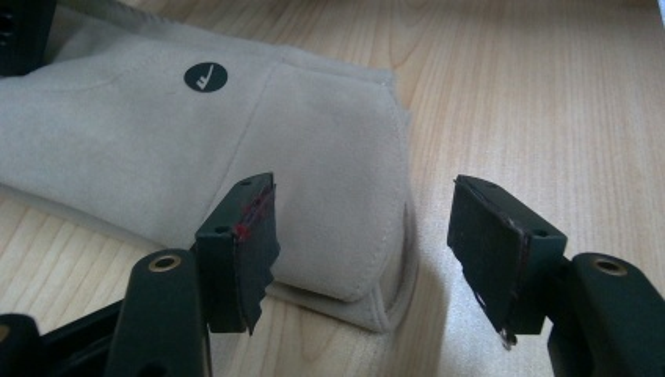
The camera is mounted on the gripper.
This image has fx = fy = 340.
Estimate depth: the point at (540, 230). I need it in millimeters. 67
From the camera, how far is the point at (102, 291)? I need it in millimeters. 112
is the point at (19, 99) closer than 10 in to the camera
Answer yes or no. yes
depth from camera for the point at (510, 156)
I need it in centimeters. 13.5
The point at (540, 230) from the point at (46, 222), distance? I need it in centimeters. 15.6
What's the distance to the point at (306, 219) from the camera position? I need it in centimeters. 10.0
